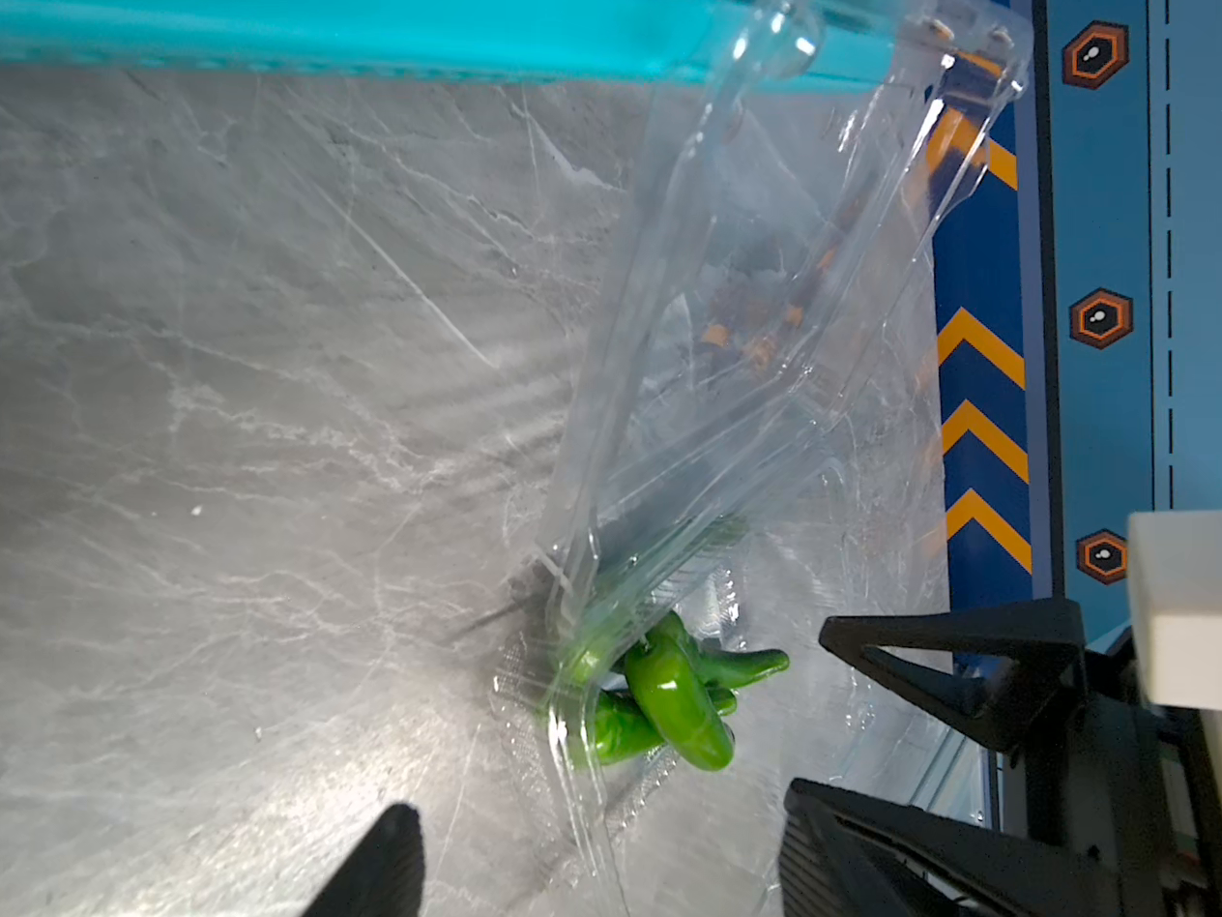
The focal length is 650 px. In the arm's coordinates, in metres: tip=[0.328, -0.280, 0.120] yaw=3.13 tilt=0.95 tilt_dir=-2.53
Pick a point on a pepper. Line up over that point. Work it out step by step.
Pepper: at (657, 668)
Where the gripper would land: (304, 692)
Gap right in the picture ≈ 0.110 m
Gap up in the picture ≈ -0.012 m, ignoring height (the point only appears above the landing spot because of the viewpoint)
Picture right, in the arm's axes = (cos(yaw), sin(yaw)) = (cos(3.13), sin(3.13)) = (-1.000, 0.012)
Picture up, in the arm's axes = (-sin(yaw), cos(yaw)) = (-0.012, -1.000)
Move = gap right · picture right + gap up · picture up = 0.110 · (-1.000, 0.012) + (-0.012) · (-0.012, -1.000) = (-0.110, 0.013) m
Target = tip + move = (0.328, -0.280) + (-0.110, 0.013) = (0.218, -0.267) m
Distance to move = √((-0.110)² + 0.013²) = 0.111 m
Lined up before moving (within 0.02 m)? 0.111 ≥ 0.02, so no
